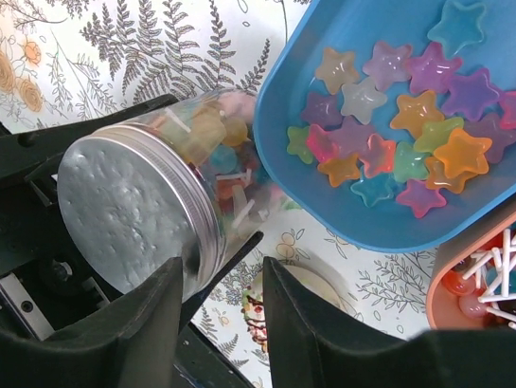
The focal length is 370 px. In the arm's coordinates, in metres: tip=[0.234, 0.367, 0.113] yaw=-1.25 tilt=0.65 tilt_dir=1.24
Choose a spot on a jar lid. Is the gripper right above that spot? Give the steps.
Jar lid: pixel (135, 208)
Where the gripper would land: (300, 190)
Gap right in the image ≈ -0.038 m
Gap up in the image ≈ 0.018 m (as if seen from straight overhead; perspective puts the point's pixel below the landing spot)
Image right, in the arm's axes = (cos(yaw), sin(yaw)) = (cos(-1.25), sin(-1.25)) = (0.315, -0.949)
Image up, in the arm's axes = (-sin(yaw), cos(yaw)) = (0.949, 0.315)
Move = gap right × image right + gap up × image up = -0.038 × (0.315, -0.949) + 0.018 × (0.949, 0.315) = (0.005, 0.042) m
Target = tip + move = (0.234, 0.367) + (0.005, 0.042) = (0.239, 0.409) m
Length of the move = √(0.005² + 0.042²) = 0.042 m
Lined up (within 0.02 m)? 0.042 ≥ 0.02, so no
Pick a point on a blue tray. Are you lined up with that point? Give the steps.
Blue tray: pixel (348, 17)
Where the gripper would land: (300, 190)
Gap right in the image ≈ 0.014 m
Gap up in the image ≈ 0.088 m
Image right, in the arm's axes = (cos(yaw), sin(yaw)) = (cos(-1.25), sin(-1.25)) = (0.315, -0.949)
Image up, in the arm's axes = (-sin(yaw), cos(yaw)) = (0.949, 0.315)
Move = gap right × image right + gap up × image up = 0.014 × (0.315, -0.949) + 0.088 × (0.949, 0.315) = (0.088, 0.014) m
Target = tip + move = (0.234, 0.367) + (0.088, 0.014) = (0.322, 0.381) m
Length of the move = √(0.088² + 0.014²) = 0.089 m
Lined up (within 0.02 m)? 0.089 ≥ 0.02, so no
